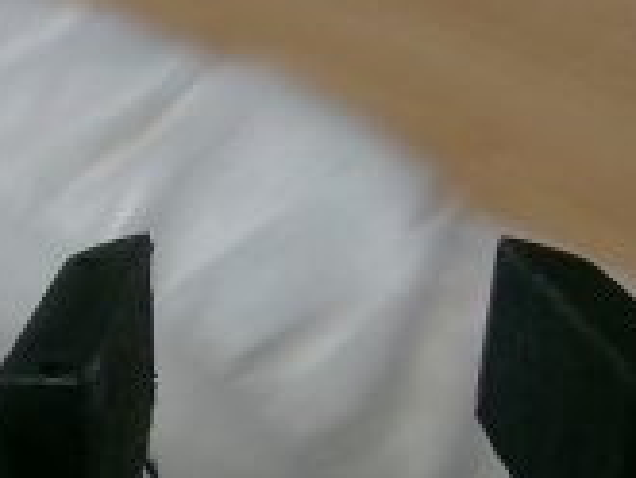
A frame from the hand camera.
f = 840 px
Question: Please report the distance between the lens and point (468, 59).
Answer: 32.0 cm

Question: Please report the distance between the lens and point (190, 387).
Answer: 21.2 cm

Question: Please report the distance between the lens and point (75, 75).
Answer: 29.9 cm

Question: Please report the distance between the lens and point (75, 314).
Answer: 8.2 cm

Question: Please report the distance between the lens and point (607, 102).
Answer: 30.7 cm

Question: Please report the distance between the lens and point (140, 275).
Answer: 10.1 cm

